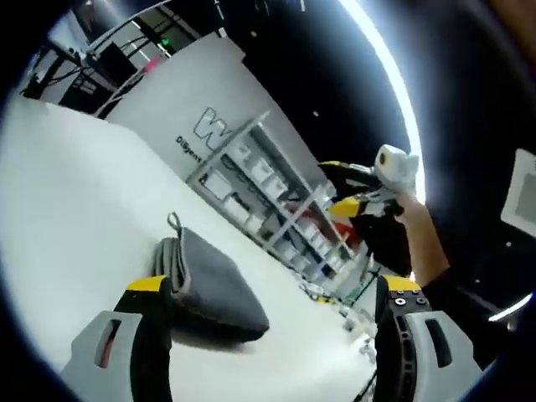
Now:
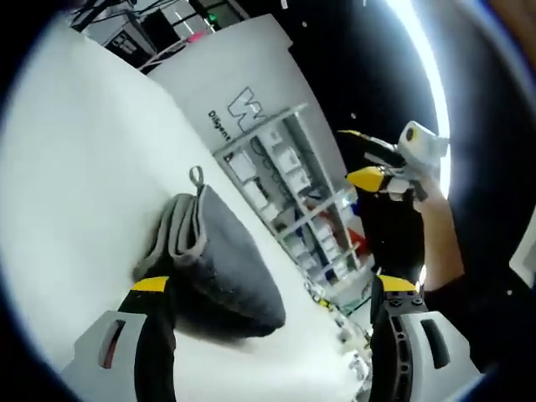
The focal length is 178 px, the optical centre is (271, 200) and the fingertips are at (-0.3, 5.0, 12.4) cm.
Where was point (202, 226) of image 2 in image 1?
[185, 266]
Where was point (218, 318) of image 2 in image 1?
[210, 327]
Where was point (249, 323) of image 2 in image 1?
[238, 330]
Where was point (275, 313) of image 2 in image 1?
[259, 321]
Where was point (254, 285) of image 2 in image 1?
[237, 303]
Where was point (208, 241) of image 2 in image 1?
[192, 277]
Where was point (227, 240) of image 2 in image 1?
[208, 271]
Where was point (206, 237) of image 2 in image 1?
[189, 275]
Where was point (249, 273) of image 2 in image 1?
[232, 294]
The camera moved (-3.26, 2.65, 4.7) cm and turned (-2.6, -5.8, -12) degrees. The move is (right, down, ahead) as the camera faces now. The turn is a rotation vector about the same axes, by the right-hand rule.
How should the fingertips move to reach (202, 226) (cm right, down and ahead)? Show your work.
Same point in image 1: (185, 266)
Lens distortion: too large to triangulate
Depth by eye ≈ 14.4 cm
Right of the camera ≈ -5.9 cm
Down from the camera ≈ 2.2 cm
Offset = (right, down, depth) − fingertips = (-5.9, 2.2, 14.4) − (-0.3, 5.0, 12.4) = (-5.6, -2.8, 2.0) cm
If I closed now, would that point be between the fingertips? no
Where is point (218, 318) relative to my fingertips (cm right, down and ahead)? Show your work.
Same point in image 1: (210, 327)
Lens distortion: too large to triangulate
Depth by eye ≈ 13.5 cm
Right of the camera ≈ -5.0 cm
Down from the camera ≈ 11.1 cm
Offset = (right, down, depth) − fingertips = (-5.0, 11.1, 13.5) − (-0.3, 5.0, 12.4) = (-4.7, 6.1, 1.1) cm
If I closed now, would that point be between the fingertips? no
